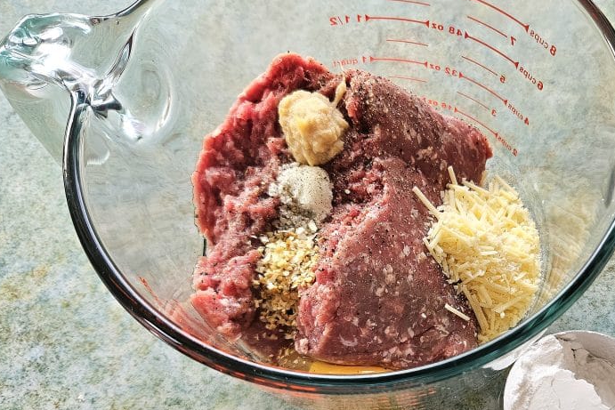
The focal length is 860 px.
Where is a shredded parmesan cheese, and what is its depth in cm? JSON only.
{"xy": [487, 252], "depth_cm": 38.3}
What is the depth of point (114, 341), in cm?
44.1
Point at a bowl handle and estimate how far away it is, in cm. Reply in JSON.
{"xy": [60, 68], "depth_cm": 35.3}
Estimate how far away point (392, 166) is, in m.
0.39
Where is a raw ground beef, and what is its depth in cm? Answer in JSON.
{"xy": [359, 228], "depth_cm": 36.9}
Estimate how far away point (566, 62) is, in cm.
39.1
